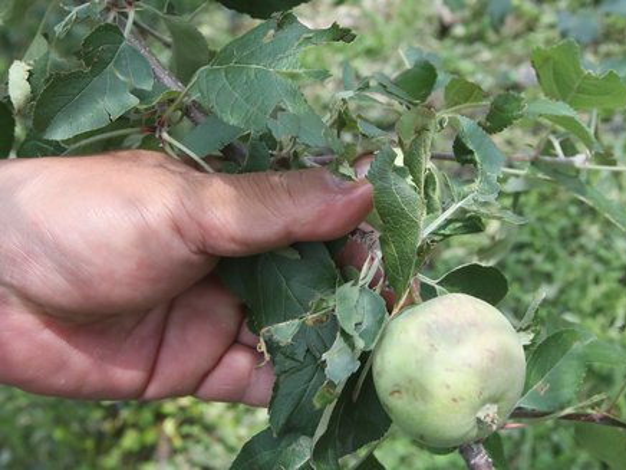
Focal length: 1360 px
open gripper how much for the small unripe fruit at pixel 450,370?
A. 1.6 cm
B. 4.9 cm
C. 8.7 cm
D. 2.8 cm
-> B.
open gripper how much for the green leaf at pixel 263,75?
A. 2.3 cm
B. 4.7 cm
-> B.
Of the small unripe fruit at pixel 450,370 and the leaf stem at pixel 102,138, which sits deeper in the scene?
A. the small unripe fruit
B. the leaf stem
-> B.
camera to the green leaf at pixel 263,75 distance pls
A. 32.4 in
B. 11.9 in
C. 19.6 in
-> C.
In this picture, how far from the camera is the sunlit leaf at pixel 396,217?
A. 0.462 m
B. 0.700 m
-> A.
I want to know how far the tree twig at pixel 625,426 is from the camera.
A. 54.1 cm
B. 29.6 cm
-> A.
